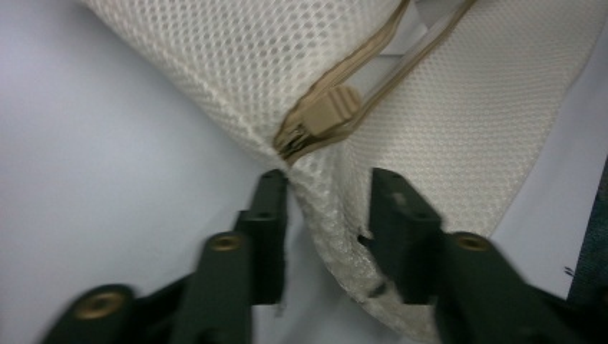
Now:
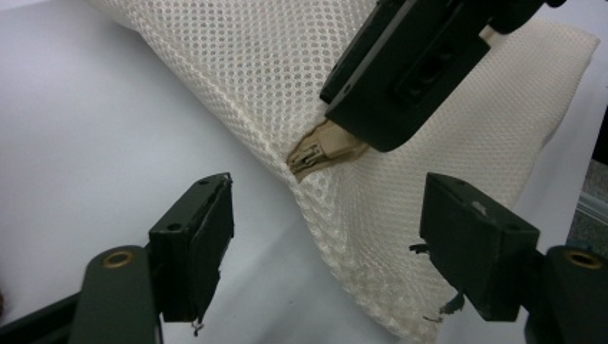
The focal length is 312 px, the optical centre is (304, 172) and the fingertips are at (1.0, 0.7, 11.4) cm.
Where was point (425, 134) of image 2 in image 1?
[432, 91]
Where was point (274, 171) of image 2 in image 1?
[260, 159]
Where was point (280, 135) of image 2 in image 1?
[260, 116]
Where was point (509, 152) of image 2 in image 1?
[528, 103]
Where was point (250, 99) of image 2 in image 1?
[223, 76]
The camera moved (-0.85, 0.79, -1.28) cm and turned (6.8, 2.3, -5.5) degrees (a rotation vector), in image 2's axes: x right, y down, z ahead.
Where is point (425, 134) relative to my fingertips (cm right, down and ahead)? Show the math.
Match in image 1: (432, 91)
Lens distortion: small
With the camera's turn undone = (432, 91) rotated by (-6.8, -2.3, 5.5) degrees = (420, 142)
Disparity in y = 142 − 134 = 8 px, too small to triangulate
Estimated depth ≈ 16.9 cm
Right of the camera = (x − centre x) × depth ÷ focal length = (425 − 304) × 16.9 ÷ 312 = 6.6 cm
Down from the camera = (y − centre y) × depth ÷ focal length = (134 − 172) × 16.9 ÷ 312 = -2.1 cm
From the fingertips = (right, down, depth) − fingertips = (6.6, -2.1, 16.9) − (1.0, 0.7, 11.4) = (5.6, -2.8, 5.5) cm
If I closed now, would that point be between the fingertips? no
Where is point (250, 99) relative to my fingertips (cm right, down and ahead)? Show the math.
Match in image 1: (223, 76)
Lens distortion: small
With the camera's turn undone = (223, 76) rotated by (-6.8, -2.3, 5.5) degrees = (220, 107)
Disparity in x = 220 − 250 = -30 px
Pixels from centre = 220 − 304 = -84 px
Depth = (focal length × move right − pixels from centre × move ahead) ÷ disparity = (312 × (-0.85) − (-84) × (-1.28)) ÷ (-30) = (-265.2 − 107.52) ÷ (-30) = -372.72 ÷ (-30) = 12.4 cm
Right of the camera = (x − centre x) × depth ÷ focal length = (250 − 304) × 12.4 ÷ 312 = -2.1 cm
Down from the camera = (y − centre y) × depth ÷ focal length = (99 − 172) × 12.4 ÷ 312 = -2.9 cm
From the fingertips = (right, down, depth) − fingertips = (-2.1, -2.9, 12.4) − (1.0, 0.7, 11.4) = (-3.1, -3.6, 1.0) cm
If I closed now, would that point be between the fingertips? no
